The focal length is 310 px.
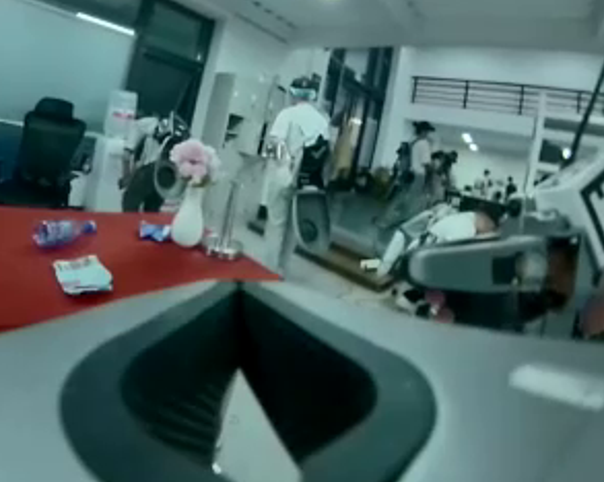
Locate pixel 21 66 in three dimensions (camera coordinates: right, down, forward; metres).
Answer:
(-2.622, -1.450, 1.837)

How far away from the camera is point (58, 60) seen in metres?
2.09

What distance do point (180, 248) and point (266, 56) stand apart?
12.917 ft

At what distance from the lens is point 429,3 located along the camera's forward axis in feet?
8.42

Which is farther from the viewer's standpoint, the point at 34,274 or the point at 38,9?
the point at 38,9

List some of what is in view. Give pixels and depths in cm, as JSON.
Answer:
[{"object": "table", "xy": [13, 293], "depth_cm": 48.4}]

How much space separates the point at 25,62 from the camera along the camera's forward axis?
6.065 feet

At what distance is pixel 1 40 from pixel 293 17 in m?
3.67

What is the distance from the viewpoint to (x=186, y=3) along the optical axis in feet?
9.10

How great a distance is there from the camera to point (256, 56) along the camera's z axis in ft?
12.33

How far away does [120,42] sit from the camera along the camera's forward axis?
2.51m

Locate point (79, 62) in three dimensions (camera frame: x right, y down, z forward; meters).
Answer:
(-2.258, -1.693, 2.259)

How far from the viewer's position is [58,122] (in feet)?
5.86

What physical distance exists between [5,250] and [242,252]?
72.1 centimetres

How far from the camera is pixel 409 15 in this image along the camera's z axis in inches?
109.40

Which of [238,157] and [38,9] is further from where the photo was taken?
[238,157]

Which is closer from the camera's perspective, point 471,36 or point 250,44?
point 471,36

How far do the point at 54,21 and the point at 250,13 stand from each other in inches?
98.09
